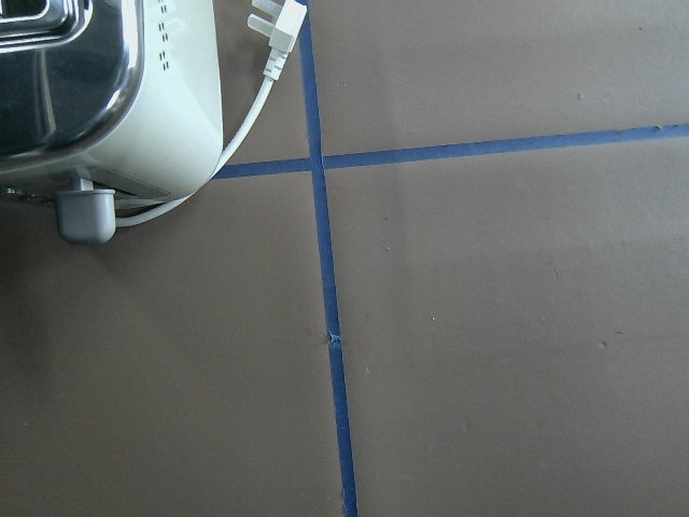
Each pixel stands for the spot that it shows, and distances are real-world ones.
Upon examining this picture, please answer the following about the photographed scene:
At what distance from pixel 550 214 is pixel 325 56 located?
0.683ft

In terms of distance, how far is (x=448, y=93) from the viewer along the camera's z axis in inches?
14.91

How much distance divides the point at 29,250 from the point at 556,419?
0.41m

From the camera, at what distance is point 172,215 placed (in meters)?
0.37

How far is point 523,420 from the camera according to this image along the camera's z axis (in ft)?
1.25

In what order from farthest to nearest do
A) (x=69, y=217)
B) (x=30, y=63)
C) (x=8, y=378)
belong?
(x=8, y=378) → (x=69, y=217) → (x=30, y=63)

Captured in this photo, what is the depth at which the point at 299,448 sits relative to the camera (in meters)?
0.38

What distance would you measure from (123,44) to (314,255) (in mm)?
207

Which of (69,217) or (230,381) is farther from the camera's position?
(230,381)

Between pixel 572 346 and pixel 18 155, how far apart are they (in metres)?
0.37

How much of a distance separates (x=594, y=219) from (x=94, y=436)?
0.41 meters

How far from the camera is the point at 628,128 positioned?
15.05 inches

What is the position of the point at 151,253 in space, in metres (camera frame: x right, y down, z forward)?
(-0.144, -0.006, 0.373)

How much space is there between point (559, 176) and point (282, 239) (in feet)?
0.71

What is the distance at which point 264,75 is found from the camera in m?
0.37

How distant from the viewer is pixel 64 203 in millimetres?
237

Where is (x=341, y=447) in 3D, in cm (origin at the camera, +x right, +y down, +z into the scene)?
(-0.2, 14.0, 37.7)

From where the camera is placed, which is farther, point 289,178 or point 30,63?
point 289,178

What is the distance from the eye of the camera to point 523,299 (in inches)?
14.99

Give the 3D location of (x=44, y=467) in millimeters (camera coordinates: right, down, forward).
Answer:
(-223, 154, 370)

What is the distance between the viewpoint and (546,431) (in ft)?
1.25

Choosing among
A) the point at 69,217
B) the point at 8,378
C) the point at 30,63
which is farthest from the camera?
the point at 8,378

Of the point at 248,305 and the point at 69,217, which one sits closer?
the point at 69,217
